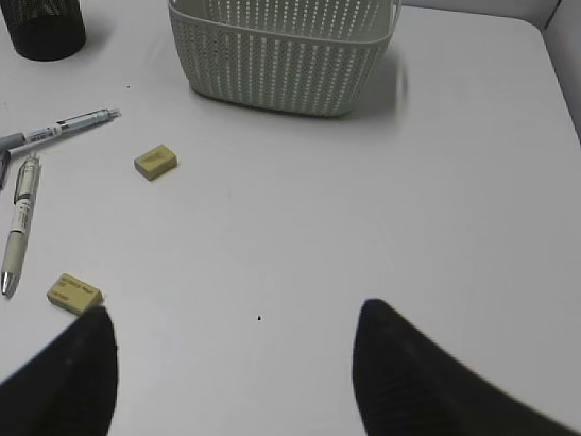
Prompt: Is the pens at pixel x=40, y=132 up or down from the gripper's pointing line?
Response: Down

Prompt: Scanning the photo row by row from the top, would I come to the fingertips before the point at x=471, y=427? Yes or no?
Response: Yes

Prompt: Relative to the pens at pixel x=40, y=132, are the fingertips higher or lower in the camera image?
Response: Lower

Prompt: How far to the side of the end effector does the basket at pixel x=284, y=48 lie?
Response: Right 1.8 in

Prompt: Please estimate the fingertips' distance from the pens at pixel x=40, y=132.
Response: Approx. 15.8 in

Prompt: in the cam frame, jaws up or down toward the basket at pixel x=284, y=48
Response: Up

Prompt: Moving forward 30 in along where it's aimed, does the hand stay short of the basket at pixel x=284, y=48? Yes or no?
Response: No

